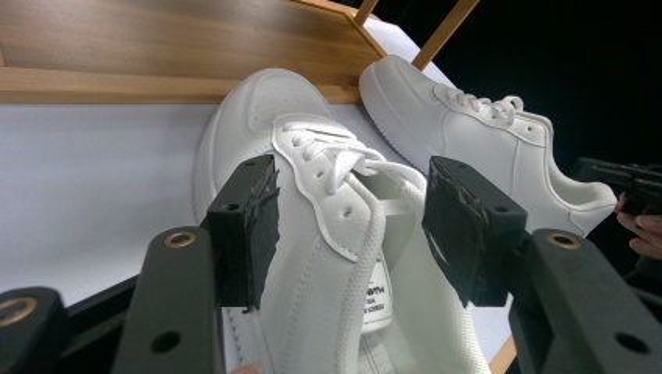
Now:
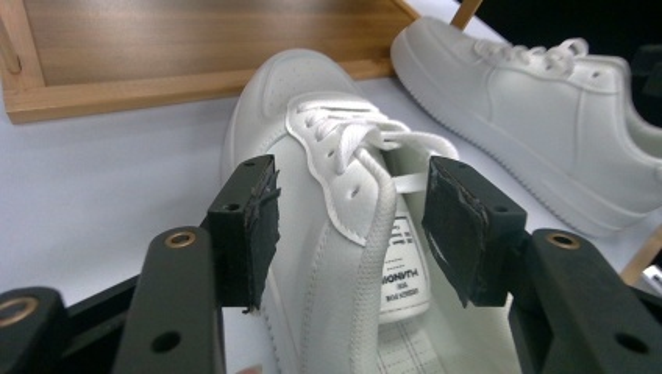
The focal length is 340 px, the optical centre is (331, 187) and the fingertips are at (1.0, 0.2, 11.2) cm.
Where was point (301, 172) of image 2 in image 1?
[289, 189]
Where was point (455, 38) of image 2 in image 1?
[418, 78]
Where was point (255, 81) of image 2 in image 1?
[238, 94]
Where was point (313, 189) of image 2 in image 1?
[302, 206]
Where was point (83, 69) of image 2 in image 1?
[48, 53]
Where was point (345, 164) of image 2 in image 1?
[336, 186]
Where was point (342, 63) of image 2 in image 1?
[317, 86]
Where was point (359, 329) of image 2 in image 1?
[346, 337]
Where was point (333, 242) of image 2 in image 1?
[323, 257]
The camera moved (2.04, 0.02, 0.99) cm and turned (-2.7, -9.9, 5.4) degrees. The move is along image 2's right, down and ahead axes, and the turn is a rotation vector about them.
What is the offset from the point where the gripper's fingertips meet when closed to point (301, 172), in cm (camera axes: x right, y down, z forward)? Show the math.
Same point in image 1: (289, 189)
Lens distortion: small
With the camera's turn undone = (289, 189) rotated by (2.7, 9.9, -5.4) degrees = (348, 174)
Shift in x = 348 - 301 = 47 px
Pixels from centre = 348 - 331 = 17 px
Depth = (focal length · move right - pixels from centre · move ahead) / shift = (340 · 2.04 - 17 · 0.99) / 47 = (693.6 - 16.83) / 47 = 676.77 / 47 = 14.4 cm
Right of the camera = (x - centre x) · depth / focal length = (301 - 331) · 14.4 / 340 = -1.3 cm
Down from the camera = (y - centre y) · depth / focal length = (172 - 187) · 14.4 / 340 = -0.6 cm
From the fingertips = (right, down, depth) - fingertips = (-1.3, -0.6, 14.4) - (1.0, 0.2, 11.2) = (-2.3, -0.8, 3.2) cm
Between the fingers? no
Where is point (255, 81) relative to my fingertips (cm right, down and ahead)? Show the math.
Same point in image 1: (238, 94)
Lens distortion: small
With the camera's turn undone = (238, 94) rotated by (2.7, 9.9, -5.4) degrees = (289, 86)
Shift in x = 289 - 255 = 34 px
Pixels from centre = 289 - 331 = -42 px
Depth = (focal length · move right - pixels from centre · move ahead) / shift = (340 · 2.04 - (-42) · 0.99) / 34 = (693.6 - (-41.58)) / 34 = 735.18 / 34 = 21.6 cm
Right of the camera = (x - centre x) · depth / focal length = (255 - 331) · 21.6 / 340 = -4.8 cm
Down from the camera = (y - centre y) · depth / focal length = (81 - 187) · 21.6 / 340 = -6.7 cm
From the fingertips = (right, down, depth) - fingertips = (-4.8, -6.7, 21.6) - (1.0, 0.2, 11.2) = (-5.8, -6.9, 10.4) cm
Between the fingers? no
